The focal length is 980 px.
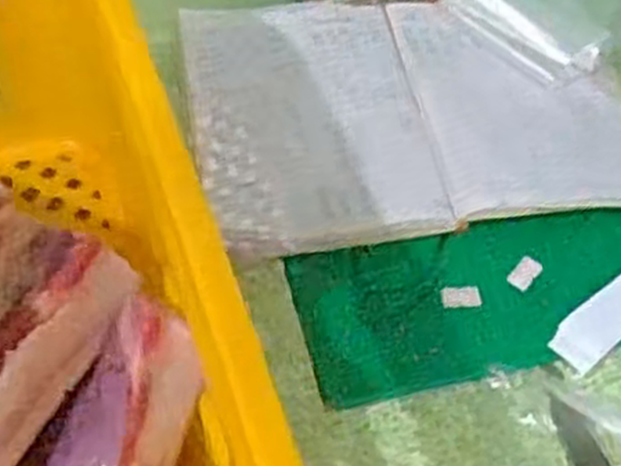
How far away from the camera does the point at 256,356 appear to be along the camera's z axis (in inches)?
12.94

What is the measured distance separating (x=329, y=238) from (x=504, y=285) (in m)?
0.100

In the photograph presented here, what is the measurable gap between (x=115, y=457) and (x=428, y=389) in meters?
0.181

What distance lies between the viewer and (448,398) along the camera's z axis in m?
0.495

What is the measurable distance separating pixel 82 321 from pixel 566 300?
0.266 meters

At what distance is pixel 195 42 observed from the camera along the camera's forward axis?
2.070 feet

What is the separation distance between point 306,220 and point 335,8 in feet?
0.576

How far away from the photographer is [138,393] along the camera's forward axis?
1.226 feet

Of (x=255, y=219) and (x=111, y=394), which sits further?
(x=255, y=219)

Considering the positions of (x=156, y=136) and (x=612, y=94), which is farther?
(x=612, y=94)

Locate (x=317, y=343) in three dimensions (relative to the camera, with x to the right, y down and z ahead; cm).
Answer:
(0.4, 5.8, 51.7)

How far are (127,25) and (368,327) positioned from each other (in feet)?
0.649

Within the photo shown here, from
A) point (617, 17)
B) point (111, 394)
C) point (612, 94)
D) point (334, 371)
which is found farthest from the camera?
point (617, 17)

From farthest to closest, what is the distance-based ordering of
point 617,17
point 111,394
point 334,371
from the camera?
point 617,17
point 334,371
point 111,394

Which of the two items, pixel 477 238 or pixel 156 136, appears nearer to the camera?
pixel 156 136

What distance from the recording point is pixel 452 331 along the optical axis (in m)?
0.519

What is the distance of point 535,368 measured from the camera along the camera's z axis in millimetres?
504

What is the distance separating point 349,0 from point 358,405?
0.302 metres

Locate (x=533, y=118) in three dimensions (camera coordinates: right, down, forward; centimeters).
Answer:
(13.7, -7.1, 59.6)

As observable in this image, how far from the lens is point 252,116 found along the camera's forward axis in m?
0.598

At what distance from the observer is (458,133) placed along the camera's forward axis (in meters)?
0.595

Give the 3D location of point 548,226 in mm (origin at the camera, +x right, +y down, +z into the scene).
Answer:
(136, -4, 554)

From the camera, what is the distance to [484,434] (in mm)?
481
